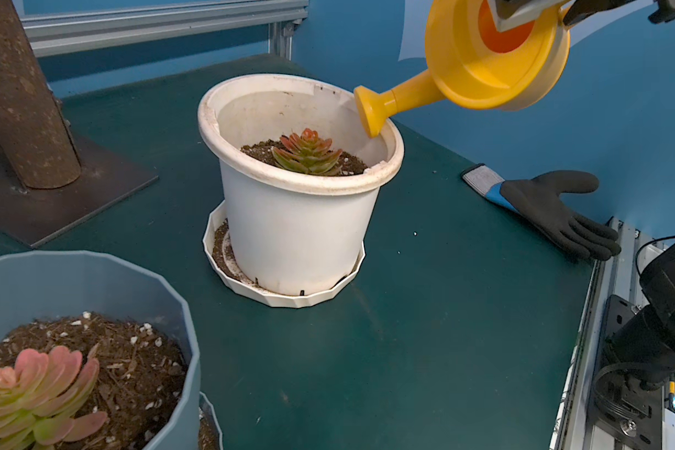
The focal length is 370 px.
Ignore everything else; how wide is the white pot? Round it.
Roughly 6 inches
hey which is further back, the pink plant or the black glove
The black glove
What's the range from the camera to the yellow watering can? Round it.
Roughly 10 inches
